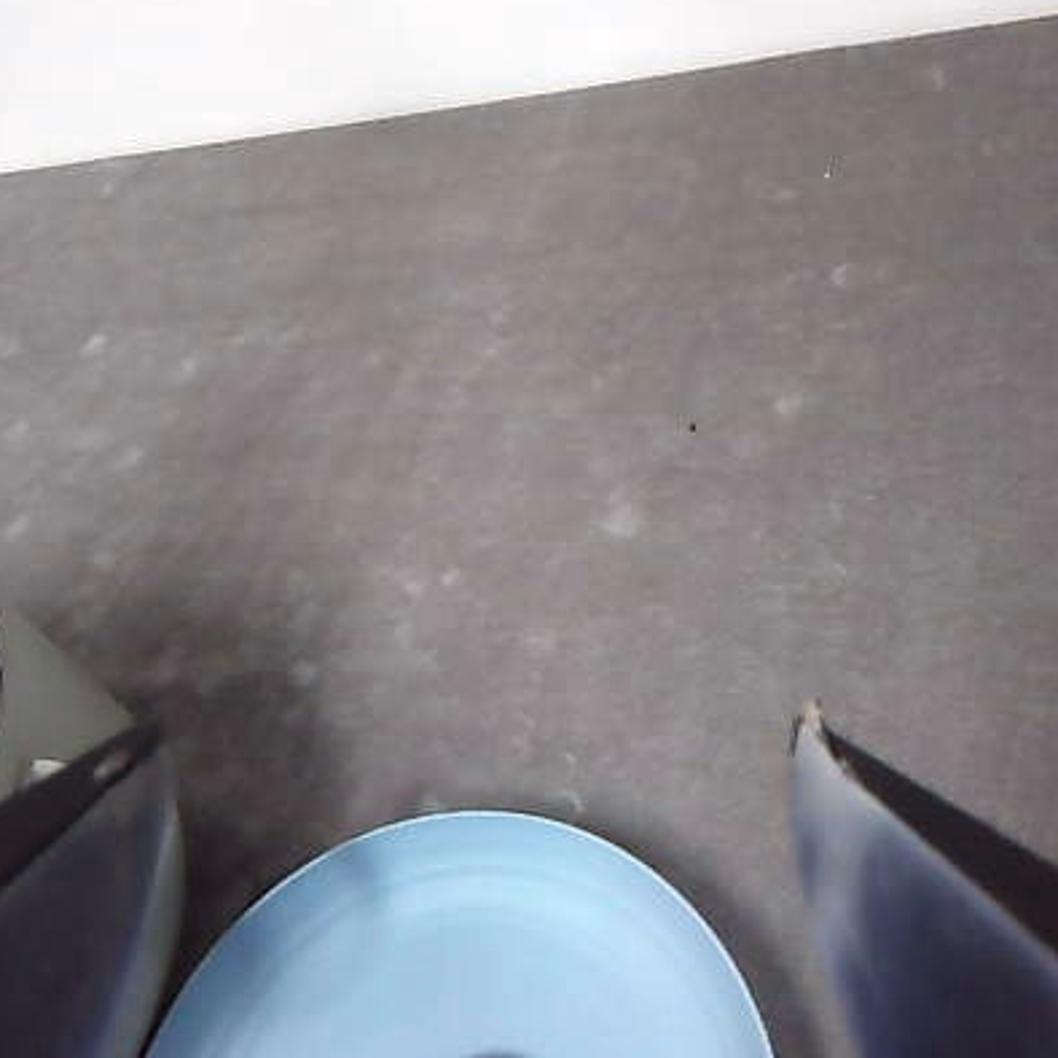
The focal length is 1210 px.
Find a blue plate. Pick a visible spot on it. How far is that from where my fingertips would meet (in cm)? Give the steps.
Where the fingertips would meet: pixel (479, 751), depth ≈ 13.4 cm
Blue plate: pixel (449, 943), depth ≈ 39.9 cm
Forward = object depth − fingertip depth = 39.9 − 13.4 = 26.5 cm
Right of the fingertips ≈ -1.0 cm
Down from the fingertips ≈ 11.4 cm
Total distance = √(forward² + right² + down²) = √(26.5² + (-1.0)² + 11.4²) = 28.9 cm
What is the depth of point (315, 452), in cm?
58.3
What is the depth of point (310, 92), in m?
0.781
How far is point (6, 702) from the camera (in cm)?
35.3
